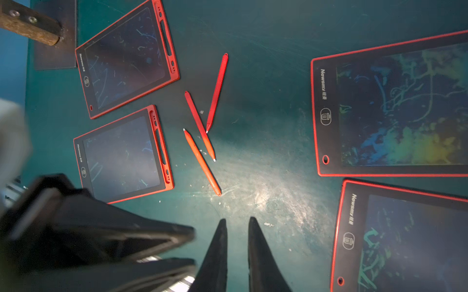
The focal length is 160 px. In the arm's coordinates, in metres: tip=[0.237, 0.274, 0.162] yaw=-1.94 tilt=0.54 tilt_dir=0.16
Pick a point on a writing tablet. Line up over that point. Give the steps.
Writing tablet: at (122, 158)
Going straight down, the gripper lands at: (266, 174)
Gap right in the picture ≈ -0.271 m
Gap up in the picture ≈ 0.010 m
Picture right, in the arm's axes = (cos(yaw), sin(yaw)) = (cos(-1.94), sin(-1.94)) = (-0.361, -0.933)
Picture up, in the arm's axes = (-sin(yaw), cos(yaw)) = (0.933, -0.361)
Move = gap right × picture right + gap up × picture up = -0.271 × (-0.361, -0.933) + 0.010 × (0.933, -0.361) = (0.107, 0.249) m
Goal = tip + move = (0.237, 0.274) + (0.107, 0.249) = (0.344, 0.523) m
Distance to move = √(0.107² + 0.249²) = 0.271 m
Already lined up (within 0.02 m)? 0.271 ≥ 0.02, so no
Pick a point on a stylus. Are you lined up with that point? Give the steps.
Stylus: at (225, 57)
Going straight down, the gripper lands at: (266, 174)
Gap right in the picture ≈ -0.062 m
Gap up in the picture ≈ 0.164 m
Picture right, in the arm's axes = (cos(yaw), sin(yaw)) = (cos(-1.94), sin(-1.94)) = (-0.361, -0.933)
Picture up, in the arm's axes = (-sin(yaw), cos(yaw)) = (0.933, -0.361)
Move = gap right × picture right + gap up × picture up = -0.062 × (-0.361, -0.933) + 0.164 × (0.933, -0.361) = (0.175, -0.001) m
Goal = tip + move = (0.237, 0.274) + (0.175, -0.001) = (0.412, 0.273) m
Distance to move = √(0.175² + (-0.001)²) = 0.175 m
Lined up (within 0.02 m)? 0.175 ≥ 0.02, so no
